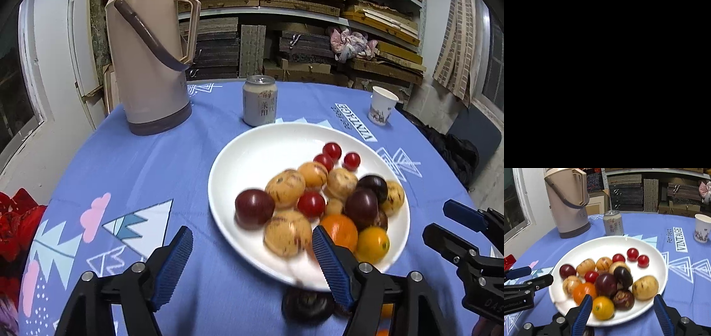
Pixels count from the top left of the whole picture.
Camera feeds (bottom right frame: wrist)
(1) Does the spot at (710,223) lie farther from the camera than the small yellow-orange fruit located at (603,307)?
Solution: Yes
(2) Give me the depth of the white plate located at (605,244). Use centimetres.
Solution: Approximately 34.9 centimetres
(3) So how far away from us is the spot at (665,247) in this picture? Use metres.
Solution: Approximately 0.323 metres
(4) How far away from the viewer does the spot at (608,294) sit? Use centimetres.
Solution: Approximately 18.1 centimetres
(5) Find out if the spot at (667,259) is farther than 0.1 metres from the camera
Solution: Yes
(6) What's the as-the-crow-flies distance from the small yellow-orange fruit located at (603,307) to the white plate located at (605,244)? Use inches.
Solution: Approximately 8.5 inches
